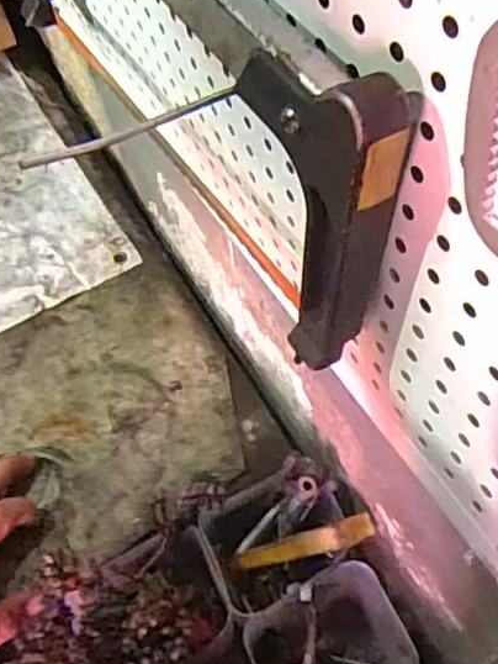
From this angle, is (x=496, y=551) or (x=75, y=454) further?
(x=75, y=454)

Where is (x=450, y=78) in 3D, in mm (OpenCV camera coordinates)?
(51, -64, 172)

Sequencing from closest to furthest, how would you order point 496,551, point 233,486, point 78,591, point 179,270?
point 496,551, point 78,591, point 233,486, point 179,270

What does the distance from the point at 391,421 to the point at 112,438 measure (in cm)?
35.5

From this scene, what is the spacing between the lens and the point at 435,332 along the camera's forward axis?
9.46 inches

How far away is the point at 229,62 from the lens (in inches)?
8.71

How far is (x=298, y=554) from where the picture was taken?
1.833ft

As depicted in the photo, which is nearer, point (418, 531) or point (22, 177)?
point (418, 531)

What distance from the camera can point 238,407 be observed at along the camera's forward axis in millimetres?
626

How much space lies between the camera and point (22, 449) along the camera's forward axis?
0.616m

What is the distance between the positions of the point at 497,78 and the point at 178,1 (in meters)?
0.145

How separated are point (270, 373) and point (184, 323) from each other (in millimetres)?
103

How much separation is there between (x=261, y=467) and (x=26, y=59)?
2.047ft

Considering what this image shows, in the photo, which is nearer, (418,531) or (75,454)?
(418,531)

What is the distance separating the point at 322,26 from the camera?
0.203m

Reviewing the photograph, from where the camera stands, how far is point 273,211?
318 mm

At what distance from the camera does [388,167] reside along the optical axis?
0.183m

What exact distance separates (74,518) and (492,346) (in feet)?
1.463

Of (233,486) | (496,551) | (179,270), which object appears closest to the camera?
(496,551)

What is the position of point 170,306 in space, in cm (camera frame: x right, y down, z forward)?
(-7.4, -2.5, 68.5)

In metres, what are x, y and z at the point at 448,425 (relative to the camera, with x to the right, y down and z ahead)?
(0.075, 0.034, 0.267)

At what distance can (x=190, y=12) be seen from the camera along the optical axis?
0.230 m

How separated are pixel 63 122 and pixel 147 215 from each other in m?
0.174
